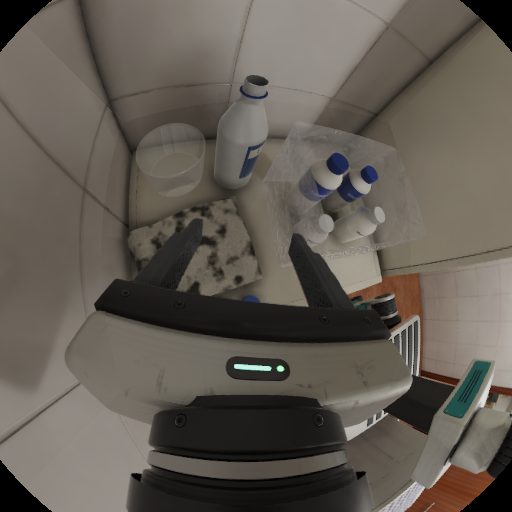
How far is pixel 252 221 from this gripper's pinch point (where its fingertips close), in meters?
0.160

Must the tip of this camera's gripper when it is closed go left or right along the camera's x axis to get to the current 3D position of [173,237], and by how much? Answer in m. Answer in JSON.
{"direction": "left", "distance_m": 0.055}

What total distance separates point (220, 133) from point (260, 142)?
0.185 ft

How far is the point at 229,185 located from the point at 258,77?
0.204m

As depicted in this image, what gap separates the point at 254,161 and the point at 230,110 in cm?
9.9

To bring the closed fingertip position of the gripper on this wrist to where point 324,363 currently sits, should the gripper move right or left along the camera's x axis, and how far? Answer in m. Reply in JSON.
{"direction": "right", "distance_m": 0.032}

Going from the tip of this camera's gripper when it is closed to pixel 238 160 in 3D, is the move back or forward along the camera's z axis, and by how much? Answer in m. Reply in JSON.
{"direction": "forward", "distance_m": 0.061}

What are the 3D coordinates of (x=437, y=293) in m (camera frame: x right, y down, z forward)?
(1.532, 0.317, 1.143)

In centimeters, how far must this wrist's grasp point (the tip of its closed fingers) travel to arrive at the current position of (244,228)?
13.0

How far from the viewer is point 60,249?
12.0 cm

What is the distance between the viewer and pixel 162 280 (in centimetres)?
9.8

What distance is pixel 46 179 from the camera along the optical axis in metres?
0.093

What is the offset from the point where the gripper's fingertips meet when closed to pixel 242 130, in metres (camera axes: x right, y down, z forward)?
(-0.008, -0.137, 0.006)

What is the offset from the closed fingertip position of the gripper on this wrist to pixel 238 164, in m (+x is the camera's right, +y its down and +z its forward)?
(-0.017, -0.119, 0.071)

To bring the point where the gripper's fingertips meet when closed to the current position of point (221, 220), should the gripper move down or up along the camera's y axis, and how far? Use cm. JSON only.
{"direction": "up", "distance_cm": 4.0}

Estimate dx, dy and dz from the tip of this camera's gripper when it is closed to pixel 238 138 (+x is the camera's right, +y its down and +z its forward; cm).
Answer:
(-1.3, -13.1, 1.6)

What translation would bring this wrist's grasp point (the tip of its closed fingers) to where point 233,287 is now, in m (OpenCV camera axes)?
(-0.027, 0.072, 0.107)

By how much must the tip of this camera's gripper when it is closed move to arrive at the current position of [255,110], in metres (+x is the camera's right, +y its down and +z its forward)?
(0.009, -0.153, -0.015)

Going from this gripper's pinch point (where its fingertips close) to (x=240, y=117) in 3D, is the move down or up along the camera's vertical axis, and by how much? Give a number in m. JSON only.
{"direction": "up", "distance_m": 0.148}

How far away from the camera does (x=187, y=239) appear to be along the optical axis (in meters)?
0.147
